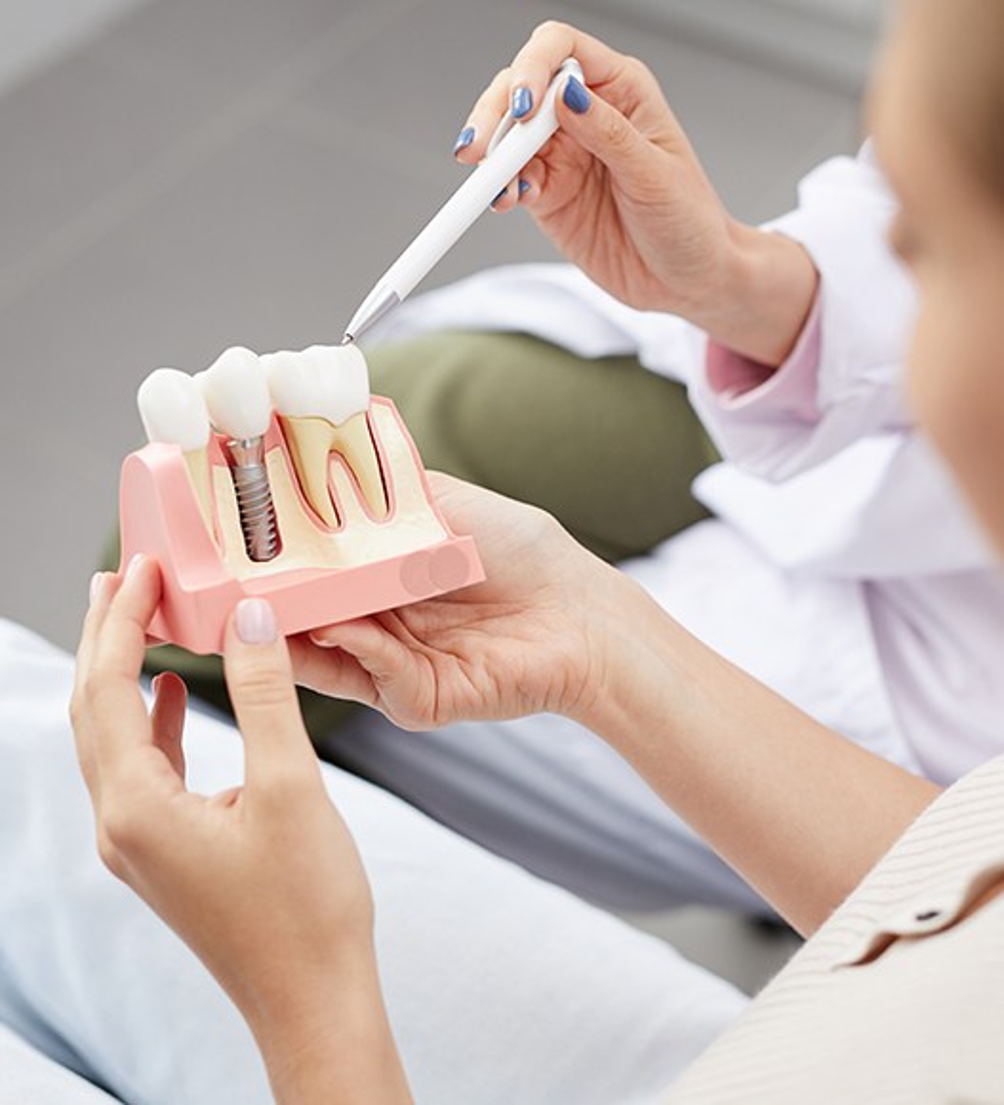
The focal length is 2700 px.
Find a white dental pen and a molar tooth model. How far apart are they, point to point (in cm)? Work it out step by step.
White dental pen: at (465, 206), depth ≈ 88.6 cm
Molar tooth model: at (281, 498), depth ≈ 86.1 cm
Gap in the image plane ≈ 11.3 cm
Depth gap = 88.6 − 86.1 = 2.5 cm
Straight-line distance = √(gap in the image plane² + depth gap²) = √(11.3² + 2.5²) = 11.6 cm
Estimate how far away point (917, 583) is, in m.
1.12
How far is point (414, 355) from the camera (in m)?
1.22
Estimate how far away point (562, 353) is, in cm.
121.9
